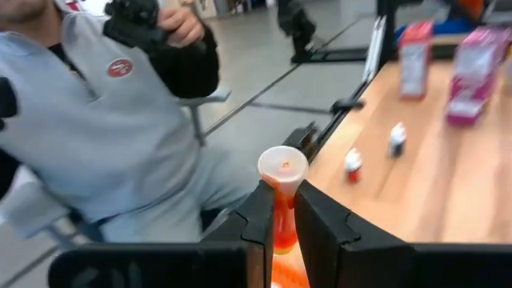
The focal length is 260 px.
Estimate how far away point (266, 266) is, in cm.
6.3
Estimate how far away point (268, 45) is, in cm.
446.2
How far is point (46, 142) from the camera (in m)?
0.565
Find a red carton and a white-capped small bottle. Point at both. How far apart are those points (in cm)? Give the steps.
Red carton: at (418, 33), depth ≈ 42.8 cm
White-capped small bottle: at (398, 136), depth ≈ 36.0 cm
Offset in the image plane ≈ 18.9 cm
Depth offset = 42.8 - 36.0 = 6.8 cm
Straight-line distance = √(offset in the image plane² + depth offset²) = √(18.9² + 6.8²) = 20.1 cm
